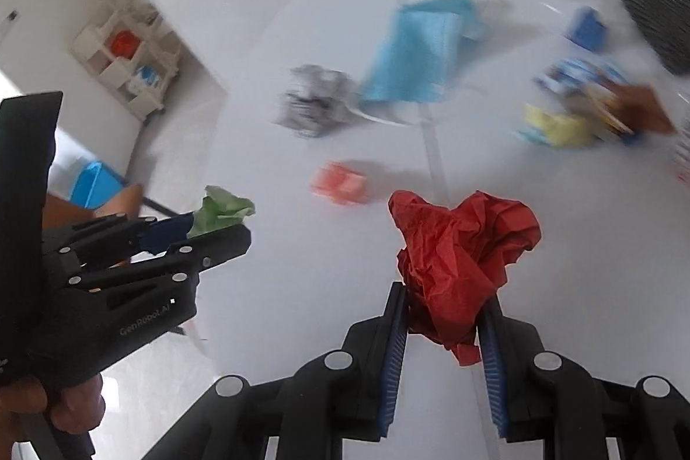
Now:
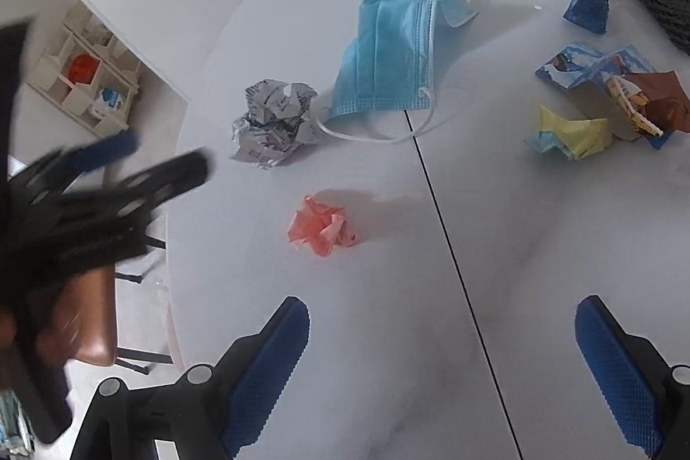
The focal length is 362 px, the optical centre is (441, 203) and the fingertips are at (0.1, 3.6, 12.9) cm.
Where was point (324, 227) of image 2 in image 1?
[342, 183]
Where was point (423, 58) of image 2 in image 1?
[442, 62]
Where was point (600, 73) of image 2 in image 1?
[586, 82]
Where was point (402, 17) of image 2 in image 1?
[427, 27]
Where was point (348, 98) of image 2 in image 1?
[376, 88]
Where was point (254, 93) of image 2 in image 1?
[297, 74]
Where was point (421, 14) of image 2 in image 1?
[444, 25]
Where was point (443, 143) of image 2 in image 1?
[452, 130]
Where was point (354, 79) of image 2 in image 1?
[382, 73]
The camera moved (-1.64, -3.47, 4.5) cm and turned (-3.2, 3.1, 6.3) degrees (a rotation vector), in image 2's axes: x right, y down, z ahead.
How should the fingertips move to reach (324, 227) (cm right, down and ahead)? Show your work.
In image 1: (342, 183)
Lens distortion: small
Without the rotation = (342, 183) rotated by (3.2, -3.1, -6.3) degrees = (317, 174)
Parallax in y = 174 - 227 = -53 px
Pixels from centre = 174 - 203 = -29 px
Depth = (focal length × move down - pixels from centre × move ahead) / parallax = (362 × (-3.47) - (-29) × 4.5) / (-53) = (-1256.14 - (-130.5)) / (-53) = -1125.64 / (-53) = 21.2 cm
Right of the camera ≈ -7.1 cm
Down from the camera ≈ 1.5 cm
From the fingertips = (right, down, depth) - fingertips = (-7.1, 1.5, 21.2) - (0.1, 3.6, 12.9) = (-7.2, -2.1, 8.3) cm
If I closed now, would that point be between the fingertips? no
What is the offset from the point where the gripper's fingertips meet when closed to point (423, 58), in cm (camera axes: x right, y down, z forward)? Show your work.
In image 1: (442, 62)
Lens distortion: too large to triangulate
Depth ≈ 25.2 cm
Right of the camera ≈ -1.3 cm
Down from the camera ≈ -10.7 cm
From the fingertips = (right, down, depth) - fingertips = (-1.3, -10.7, 25.2) - (0.1, 3.6, 12.9) = (-1.4, -14.3, 12.3) cm
If I closed now, would that point be between the fingertips? no
